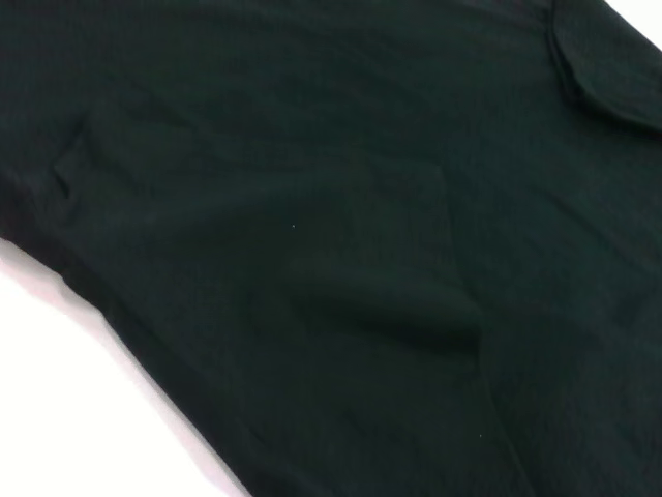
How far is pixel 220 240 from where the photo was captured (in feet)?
0.98

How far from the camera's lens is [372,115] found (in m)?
0.40

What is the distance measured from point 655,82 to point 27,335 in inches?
18.07

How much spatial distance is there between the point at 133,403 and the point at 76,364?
0.093 ft

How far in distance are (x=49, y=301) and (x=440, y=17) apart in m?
0.35

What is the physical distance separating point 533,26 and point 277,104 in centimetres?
24.5

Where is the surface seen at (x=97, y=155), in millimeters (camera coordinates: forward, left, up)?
(320, 114, 48)

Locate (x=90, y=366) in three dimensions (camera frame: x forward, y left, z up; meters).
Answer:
(0.253, 0.093, -0.046)

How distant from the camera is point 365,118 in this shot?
395mm

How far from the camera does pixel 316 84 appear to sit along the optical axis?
399 millimetres

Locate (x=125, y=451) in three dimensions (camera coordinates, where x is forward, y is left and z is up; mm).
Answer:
(235, 73, -74)

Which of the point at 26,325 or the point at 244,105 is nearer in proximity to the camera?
the point at 26,325

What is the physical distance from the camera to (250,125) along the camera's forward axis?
37.0 centimetres

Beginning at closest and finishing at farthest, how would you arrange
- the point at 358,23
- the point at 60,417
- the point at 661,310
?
the point at 60,417, the point at 661,310, the point at 358,23

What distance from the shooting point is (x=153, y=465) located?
0.769 ft

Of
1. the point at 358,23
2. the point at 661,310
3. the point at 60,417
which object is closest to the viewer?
the point at 60,417

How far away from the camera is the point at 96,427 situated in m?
0.24

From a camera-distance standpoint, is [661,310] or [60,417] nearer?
[60,417]

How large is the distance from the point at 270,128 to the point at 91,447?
0.684 ft

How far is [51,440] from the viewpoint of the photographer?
0.760 feet

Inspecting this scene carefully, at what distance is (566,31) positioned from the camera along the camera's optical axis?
50.5 centimetres

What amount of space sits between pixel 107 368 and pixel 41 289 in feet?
0.16
